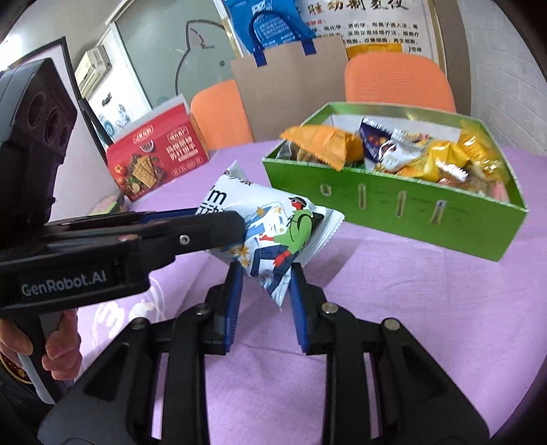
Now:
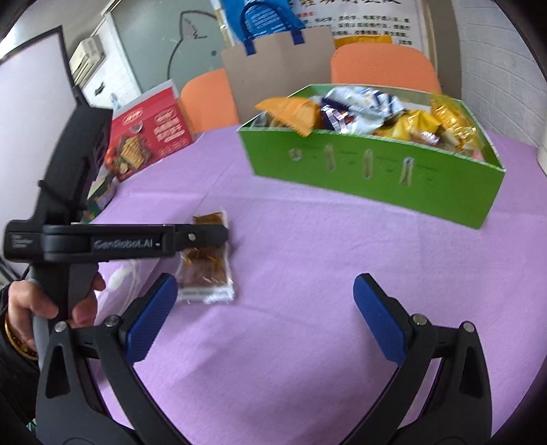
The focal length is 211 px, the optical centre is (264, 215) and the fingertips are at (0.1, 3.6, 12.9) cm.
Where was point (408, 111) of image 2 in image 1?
[434, 139]
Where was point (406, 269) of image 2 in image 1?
[432, 308]
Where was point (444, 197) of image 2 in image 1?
[470, 235]
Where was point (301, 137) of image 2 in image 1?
[332, 171]
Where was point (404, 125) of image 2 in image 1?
[435, 159]
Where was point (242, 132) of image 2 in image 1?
[268, 163]
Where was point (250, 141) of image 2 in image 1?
[276, 173]
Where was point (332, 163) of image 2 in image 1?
[363, 201]
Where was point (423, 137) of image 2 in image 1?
[452, 172]
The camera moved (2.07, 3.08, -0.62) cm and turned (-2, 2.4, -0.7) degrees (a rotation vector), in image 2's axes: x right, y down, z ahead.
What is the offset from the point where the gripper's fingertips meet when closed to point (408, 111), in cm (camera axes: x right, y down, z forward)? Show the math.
Match in image 1: (434, 139)
Lens distortion: too large to triangulate
Depth by eye ≈ 16.0 cm
Right of the camera ≈ 15.0 cm
Down from the camera ≈ -10.7 cm
From the fingertips = (right, down, depth) - fingertips = (15.0, -10.7, 16.0) - (0.1, 3.6, 12.9) = (14.9, -14.3, 3.1) cm
Would the fingertips close on that exact spot? no
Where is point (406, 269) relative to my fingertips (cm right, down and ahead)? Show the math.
Match in image 1: (432, 308)
Lens distortion: too large to triangulate
Depth by eye ≈ 12.9 cm
Right of the camera ≈ 10.8 cm
Down from the camera ≈ 4.1 cm
From the fingertips = (right, down, depth) - fingertips = (10.8, 4.1, 12.9) - (0.1, 3.6, 12.9) = (10.7, 0.5, 0.0) cm
Would the fingertips close on that exact spot? no
